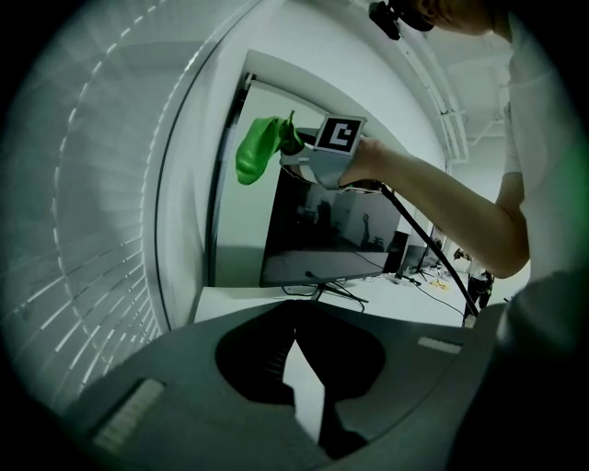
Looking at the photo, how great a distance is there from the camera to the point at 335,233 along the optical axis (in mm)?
430

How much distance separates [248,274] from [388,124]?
134.4cm

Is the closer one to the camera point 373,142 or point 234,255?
point 373,142

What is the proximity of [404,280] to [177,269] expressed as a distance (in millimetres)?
1183

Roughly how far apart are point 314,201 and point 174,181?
0.325m

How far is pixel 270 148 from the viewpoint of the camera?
26.0 cm

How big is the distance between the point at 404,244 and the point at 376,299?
4.858 ft

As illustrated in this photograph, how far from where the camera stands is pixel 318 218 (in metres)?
0.390

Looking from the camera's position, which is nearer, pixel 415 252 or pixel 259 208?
pixel 259 208

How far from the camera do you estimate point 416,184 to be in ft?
0.424

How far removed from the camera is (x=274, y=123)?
0.756 ft

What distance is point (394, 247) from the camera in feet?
5.115

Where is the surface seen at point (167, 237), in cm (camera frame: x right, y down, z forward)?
(-24.3, 1.0, 21.2)

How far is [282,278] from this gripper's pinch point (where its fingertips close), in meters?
0.298

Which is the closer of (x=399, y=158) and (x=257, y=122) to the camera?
(x=399, y=158)

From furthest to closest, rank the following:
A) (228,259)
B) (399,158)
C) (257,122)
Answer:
(228,259)
(257,122)
(399,158)

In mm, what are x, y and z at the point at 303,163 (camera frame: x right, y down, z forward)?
(12, -96, 180)

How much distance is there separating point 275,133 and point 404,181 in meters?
0.240

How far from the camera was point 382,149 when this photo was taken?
0.142 m

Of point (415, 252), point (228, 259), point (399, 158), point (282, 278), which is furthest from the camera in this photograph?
point (415, 252)

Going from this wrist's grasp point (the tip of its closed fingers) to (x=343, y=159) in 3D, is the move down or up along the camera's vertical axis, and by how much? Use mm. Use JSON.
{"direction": "up", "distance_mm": 140}

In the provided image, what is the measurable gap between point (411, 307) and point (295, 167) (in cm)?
79.6

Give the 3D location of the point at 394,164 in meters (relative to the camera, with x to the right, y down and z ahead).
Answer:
(0.120, -0.083, 0.136)

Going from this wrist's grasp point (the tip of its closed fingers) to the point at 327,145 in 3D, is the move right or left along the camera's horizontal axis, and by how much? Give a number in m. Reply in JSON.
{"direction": "right", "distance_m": 0.032}

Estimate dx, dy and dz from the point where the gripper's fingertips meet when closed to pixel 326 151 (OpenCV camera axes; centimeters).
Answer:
(3.0, -15.2, 4.3)

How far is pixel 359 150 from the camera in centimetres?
15.2

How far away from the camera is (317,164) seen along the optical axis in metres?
0.167
